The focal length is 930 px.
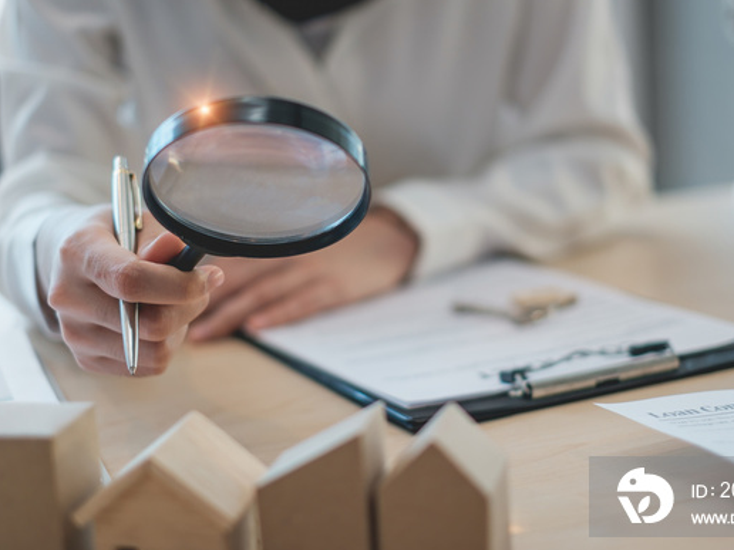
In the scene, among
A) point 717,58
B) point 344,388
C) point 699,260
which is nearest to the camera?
point 344,388

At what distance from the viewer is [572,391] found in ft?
2.23

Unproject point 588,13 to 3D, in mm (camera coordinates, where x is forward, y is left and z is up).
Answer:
(1206, -286, 339)

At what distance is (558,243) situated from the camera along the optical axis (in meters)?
1.14

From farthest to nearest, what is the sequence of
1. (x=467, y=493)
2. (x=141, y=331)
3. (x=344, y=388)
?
1. (x=344, y=388)
2. (x=141, y=331)
3. (x=467, y=493)

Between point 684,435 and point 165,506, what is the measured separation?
0.98 feet

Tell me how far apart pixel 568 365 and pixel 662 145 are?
259 centimetres

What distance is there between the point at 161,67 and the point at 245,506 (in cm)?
84

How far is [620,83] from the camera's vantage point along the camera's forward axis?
1.26 m

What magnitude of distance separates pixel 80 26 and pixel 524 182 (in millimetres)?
568

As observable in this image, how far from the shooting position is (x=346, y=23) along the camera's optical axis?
1185mm

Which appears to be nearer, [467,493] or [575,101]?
[467,493]

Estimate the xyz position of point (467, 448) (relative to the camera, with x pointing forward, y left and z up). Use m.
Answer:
(0.44, -0.05, -0.08)

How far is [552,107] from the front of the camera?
1.23 meters

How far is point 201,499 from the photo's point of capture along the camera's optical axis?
1.46 ft

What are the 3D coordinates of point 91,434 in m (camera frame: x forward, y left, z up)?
(0.50, 0.15, -0.09)

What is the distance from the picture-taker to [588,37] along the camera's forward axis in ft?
3.96

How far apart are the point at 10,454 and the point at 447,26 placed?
0.92m

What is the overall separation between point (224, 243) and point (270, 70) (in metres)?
0.69

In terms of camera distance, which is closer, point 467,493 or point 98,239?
point 467,493

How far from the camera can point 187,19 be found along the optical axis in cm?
117

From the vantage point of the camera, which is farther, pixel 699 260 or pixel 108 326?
pixel 699 260

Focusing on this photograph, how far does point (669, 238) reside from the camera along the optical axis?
1.17m
